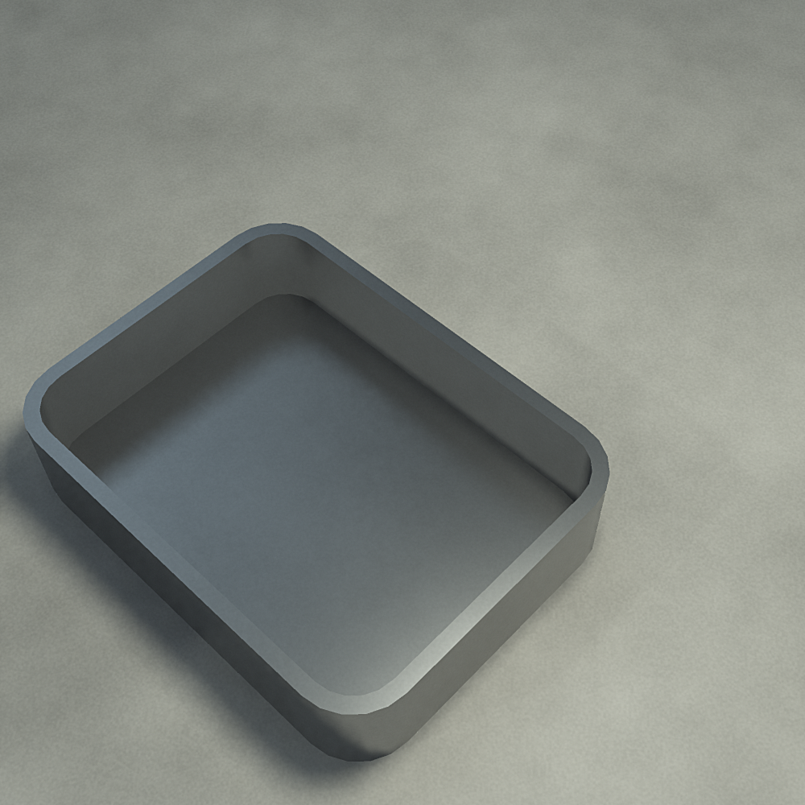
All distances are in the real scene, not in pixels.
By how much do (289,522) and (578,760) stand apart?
0.089m

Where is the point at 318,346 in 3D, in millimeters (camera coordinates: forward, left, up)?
(334, 23, 15)

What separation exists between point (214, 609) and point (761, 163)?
0.742ft

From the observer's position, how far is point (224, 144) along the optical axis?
387 mm

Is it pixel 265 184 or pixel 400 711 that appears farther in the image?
pixel 265 184

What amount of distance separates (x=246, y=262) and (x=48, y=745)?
0.133m

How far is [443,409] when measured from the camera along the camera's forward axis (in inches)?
12.64

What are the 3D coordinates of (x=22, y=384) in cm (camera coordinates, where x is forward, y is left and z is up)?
(33.1, 10.3, 0.5)

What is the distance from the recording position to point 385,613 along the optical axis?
28.6 centimetres

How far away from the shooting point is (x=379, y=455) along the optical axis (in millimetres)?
313

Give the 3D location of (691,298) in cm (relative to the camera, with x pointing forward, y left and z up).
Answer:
(34.7, -8.2, 3.0)

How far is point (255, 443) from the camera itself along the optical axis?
31.5cm

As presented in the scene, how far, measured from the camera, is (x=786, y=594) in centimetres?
29.2

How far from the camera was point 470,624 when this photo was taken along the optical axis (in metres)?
0.258

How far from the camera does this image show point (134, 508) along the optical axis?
0.998ft

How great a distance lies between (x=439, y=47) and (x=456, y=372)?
0.155 meters

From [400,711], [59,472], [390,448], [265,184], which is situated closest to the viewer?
[400,711]

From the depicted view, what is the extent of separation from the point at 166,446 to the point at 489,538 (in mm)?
87

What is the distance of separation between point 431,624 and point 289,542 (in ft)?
0.135

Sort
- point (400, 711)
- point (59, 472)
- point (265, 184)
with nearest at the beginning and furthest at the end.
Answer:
point (400, 711) → point (59, 472) → point (265, 184)

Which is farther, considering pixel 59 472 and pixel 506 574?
pixel 59 472

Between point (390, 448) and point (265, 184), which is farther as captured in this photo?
point (265, 184)

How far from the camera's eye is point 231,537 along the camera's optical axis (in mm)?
299
